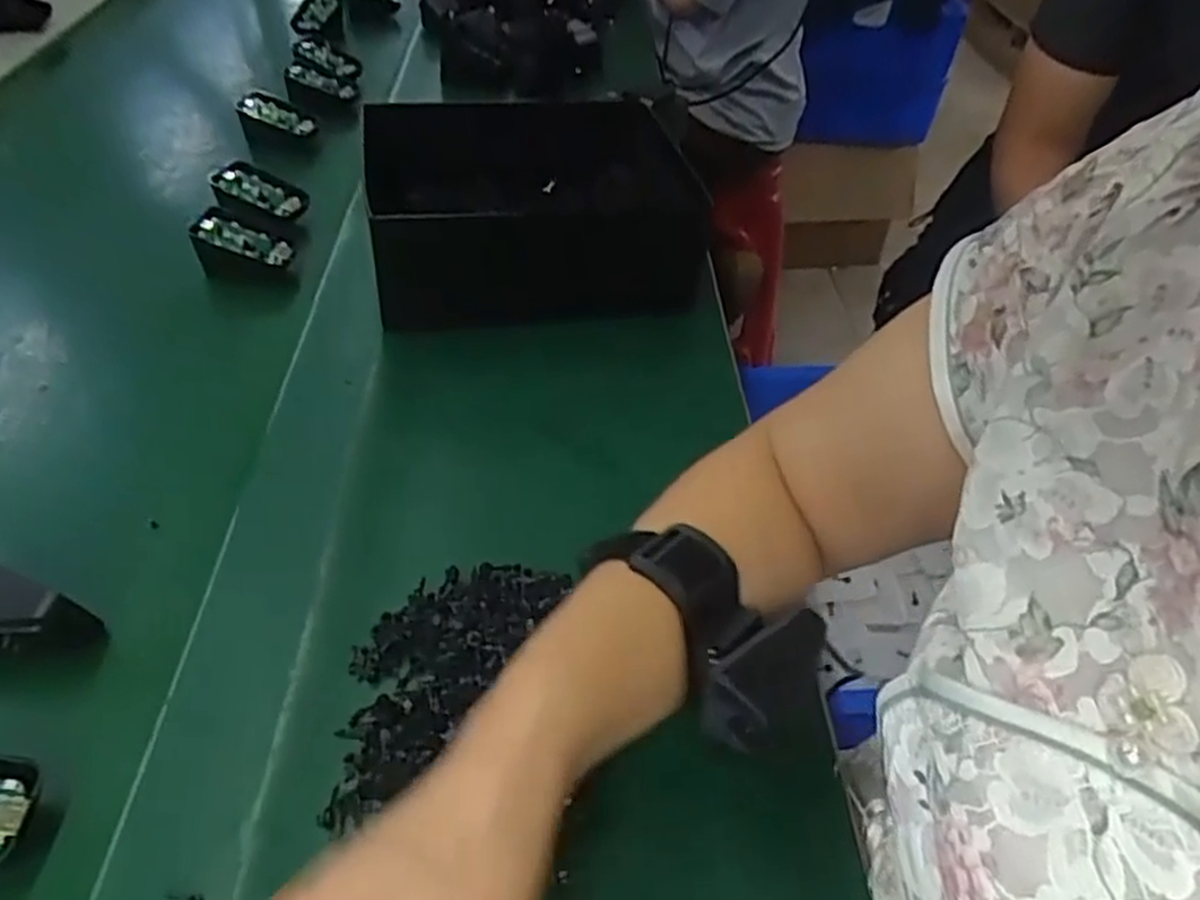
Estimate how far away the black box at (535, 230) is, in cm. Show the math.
Endpoints: (368, 215), (708, 215)
Physical size ≈ 26.2 cm
Size in the image = 708 − 368 = 340 px
Focal length ≈ 820 px
Depth = focal length × physical size ÷ size in the image = 820 × 26.2 ÷ 340 = 63.2 cm
